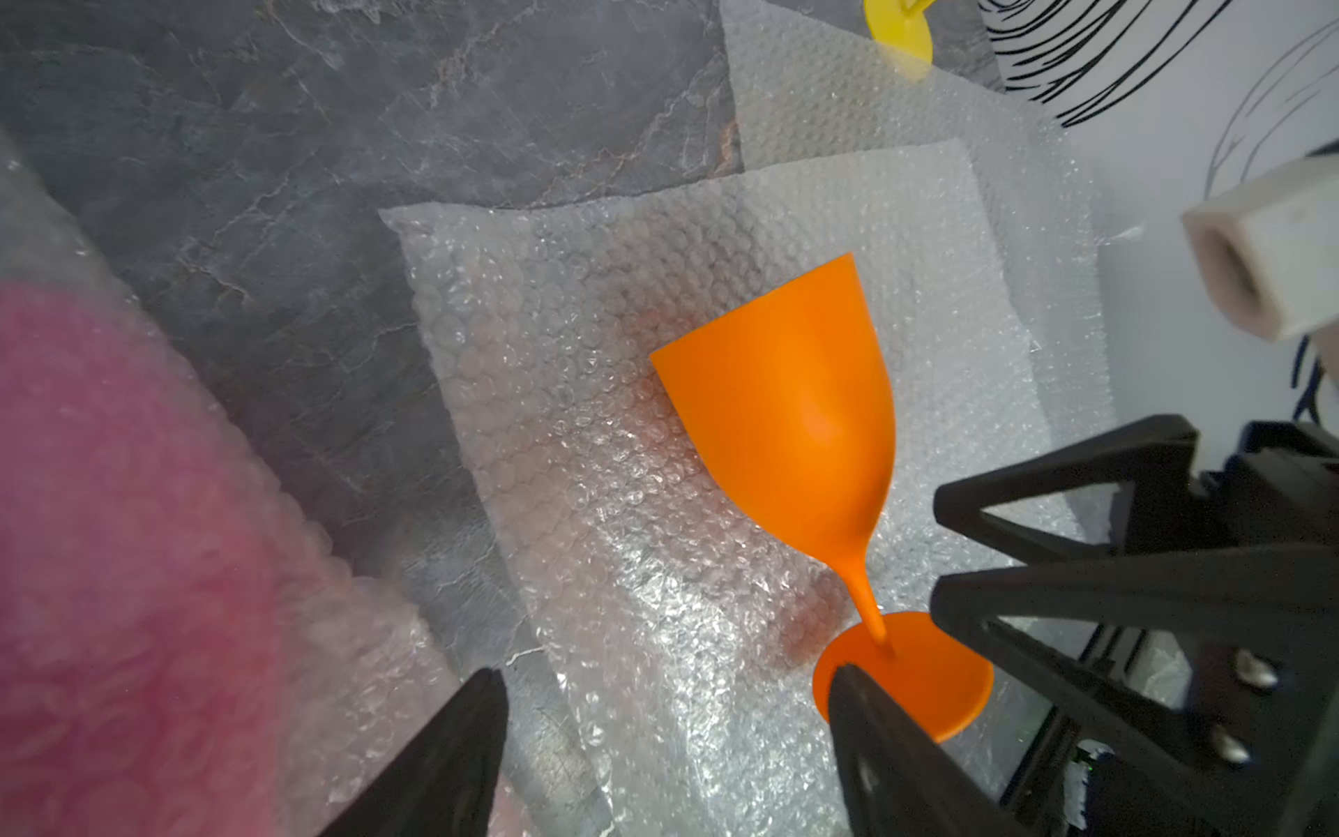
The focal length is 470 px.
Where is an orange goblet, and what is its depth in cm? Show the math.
Location: (790, 413)
Edge pixels: (748, 302), (956, 735)
Apparent size = sqrt((956 - 748)^2 + (735 - 302)^2) = 480 px
Real size: about 16.5 cm
Depth = focal length * real size / apparent size = 470 * 16.5 / 480 = 16.2 cm
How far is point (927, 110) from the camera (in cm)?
33.3
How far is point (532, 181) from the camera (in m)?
0.19
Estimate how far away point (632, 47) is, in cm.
21.7
